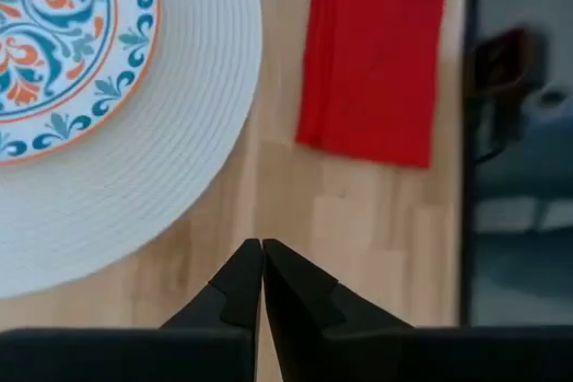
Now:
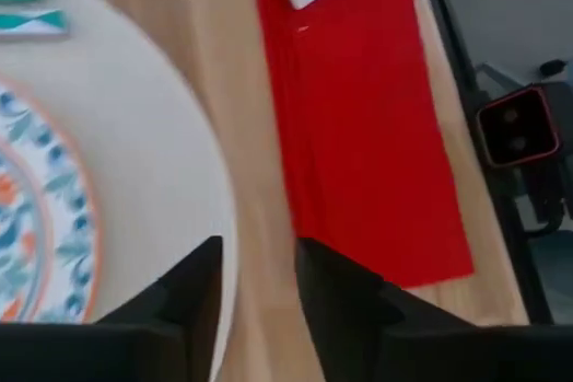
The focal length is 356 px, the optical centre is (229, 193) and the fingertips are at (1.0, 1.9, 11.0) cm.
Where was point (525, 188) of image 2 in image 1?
[490, 117]
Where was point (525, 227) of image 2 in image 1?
[479, 152]
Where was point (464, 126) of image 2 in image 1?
[459, 67]
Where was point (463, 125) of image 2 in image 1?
[458, 67]
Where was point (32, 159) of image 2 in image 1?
out of view
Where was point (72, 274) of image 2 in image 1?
[129, 56]
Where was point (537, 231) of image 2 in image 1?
[486, 155]
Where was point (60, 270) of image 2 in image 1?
[119, 52]
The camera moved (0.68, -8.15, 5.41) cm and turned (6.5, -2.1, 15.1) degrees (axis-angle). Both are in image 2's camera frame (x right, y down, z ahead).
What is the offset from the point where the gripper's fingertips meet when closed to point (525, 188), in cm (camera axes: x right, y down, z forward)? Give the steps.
Same point in image 1: (490, 117)
Lens distortion: small
Corrected for the turn = (490, 117) rotated by (-6.5, 2.1, -15.1) degrees = (479, 90)
Parallax in y = 90 - 188 = -98 px
Pixels from centre = 90 - 193 = -103 px
Depth = (focal length · move down - pixels from centre · move ahead) / parallax = (356 · (-8.15) - (-103) · 5.41) / (-98) = (-2901.4 - (-557.23)) / (-98) = -2344.17 / (-98) = 23.9 cm
Right of the camera ≈ 20.2 cm
Down from the camera ≈ -0.3 cm
Offset = (right, down, depth) - fingertips = (20.2, -0.3, 23.9) - (1.0, 1.9, 11.0) = (19.2, -2.2, 12.9) cm
Between the fingers? no
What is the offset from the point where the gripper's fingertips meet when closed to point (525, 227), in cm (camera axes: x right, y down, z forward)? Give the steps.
Same point in image 1: (479, 152)
Lens distortion: small
Corrected for the turn = (479, 152) rotated by (-6.5, 2.1, -15.1) degrees = (480, 126)
Parallax in y = 126 - 227 = -101 px
Pixels from centre = 126 - 193 = -67 px
Depth = (focal length · move down - pixels from centre · move ahead) / parallax = (356 · (-8.15) - (-67) · 5.41) / (-101) = (-2901.4 - (-362.47)) / (-101) = -2538.93 / (-101) = 25.1 cm
Right of the camera ≈ 21.2 cm
Down from the camera ≈ 2.4 cm
Offset = (right, down, depth) - fingertips = (21.2, 2.4, 25.1) - (1.0, 1.9, 11.0) = (20.2, 0.5, 14.1) cm
Between the fingers? no
